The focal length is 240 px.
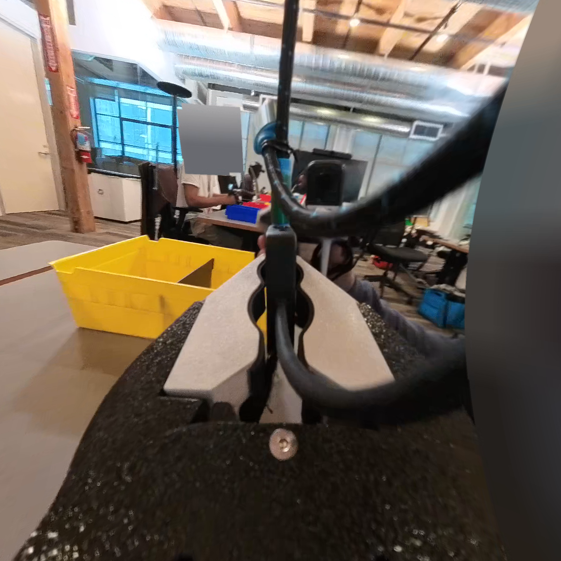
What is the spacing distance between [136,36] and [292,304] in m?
5.50

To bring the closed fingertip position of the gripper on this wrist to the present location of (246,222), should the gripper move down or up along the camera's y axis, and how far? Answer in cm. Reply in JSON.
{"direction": "up", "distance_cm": 43.5}

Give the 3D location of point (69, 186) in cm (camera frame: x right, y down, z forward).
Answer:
(-260.3, -115.7, 289.8)

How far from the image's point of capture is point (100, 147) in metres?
4.31

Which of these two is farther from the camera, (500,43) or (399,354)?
(500,43)

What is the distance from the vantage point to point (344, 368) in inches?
2.74

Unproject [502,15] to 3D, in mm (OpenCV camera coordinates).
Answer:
(2765, -3303, 2928)

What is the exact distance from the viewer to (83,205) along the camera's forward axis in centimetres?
301.5

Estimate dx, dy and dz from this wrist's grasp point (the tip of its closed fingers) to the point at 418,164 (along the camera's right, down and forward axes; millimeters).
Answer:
(27, -8, -105)

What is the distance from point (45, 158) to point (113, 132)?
1205 millimetres

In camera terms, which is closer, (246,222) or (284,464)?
(284,464)

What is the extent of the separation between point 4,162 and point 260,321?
5.05 meters

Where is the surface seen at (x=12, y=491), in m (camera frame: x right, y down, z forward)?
(-0.197, 0.155, 0.172)

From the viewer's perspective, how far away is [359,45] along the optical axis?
159.17 inches

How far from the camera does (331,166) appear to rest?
0.886ft

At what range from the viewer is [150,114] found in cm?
449.1

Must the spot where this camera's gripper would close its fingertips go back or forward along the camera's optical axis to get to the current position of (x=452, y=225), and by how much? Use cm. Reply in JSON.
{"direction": "forward", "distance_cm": 396.6}

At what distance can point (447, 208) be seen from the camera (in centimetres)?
442.6

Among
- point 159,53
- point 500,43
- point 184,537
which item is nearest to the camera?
point 184,537

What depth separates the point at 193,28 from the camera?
3602 mm

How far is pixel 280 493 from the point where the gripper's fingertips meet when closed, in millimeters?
122

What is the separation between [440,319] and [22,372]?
2620mm

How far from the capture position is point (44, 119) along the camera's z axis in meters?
3.66

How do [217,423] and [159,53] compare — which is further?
[159,53]

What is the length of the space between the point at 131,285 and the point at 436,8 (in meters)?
4.97

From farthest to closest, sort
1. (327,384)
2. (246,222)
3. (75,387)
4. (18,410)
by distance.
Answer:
(246,222) → (75,387) → (18,410) → (327,384)

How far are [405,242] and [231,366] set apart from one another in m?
3.56
